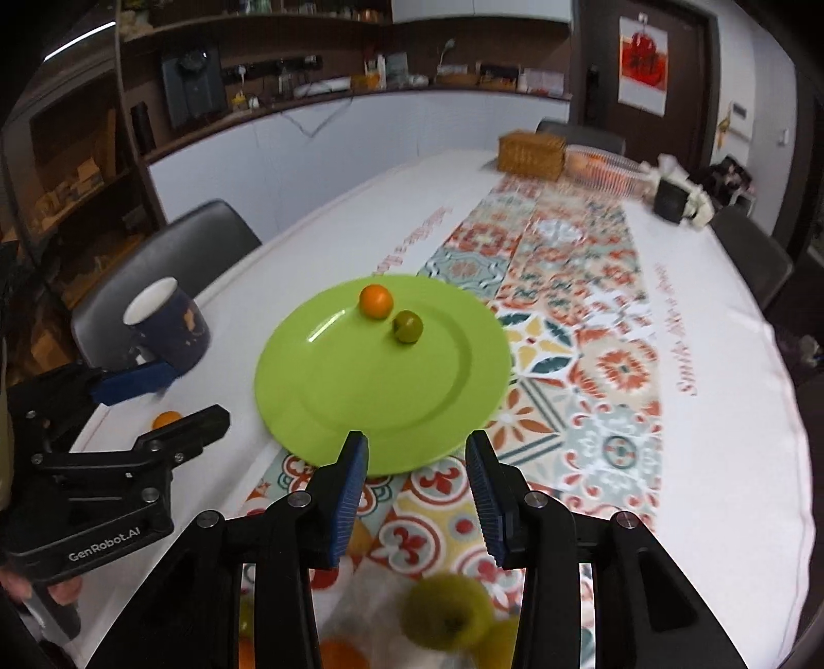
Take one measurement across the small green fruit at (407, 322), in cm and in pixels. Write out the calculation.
True size ≈ 2.9 cm
Opposite edges: (407, 310), (407, 343)
Apparent size = 343 − 310 = 33 px
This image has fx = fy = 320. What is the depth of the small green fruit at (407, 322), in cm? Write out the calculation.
Distance from the camera = focal length × true size / apparent size = 320 × 2.9 / 33 = 28.1 cm
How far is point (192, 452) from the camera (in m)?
0.11
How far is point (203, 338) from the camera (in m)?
0.30
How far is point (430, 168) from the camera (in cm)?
73.1
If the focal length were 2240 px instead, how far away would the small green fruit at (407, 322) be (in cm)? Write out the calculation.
Distance from the camera = focal length × true size / apparent size = 2240 × 2.9 / 33 = 196.8 cm
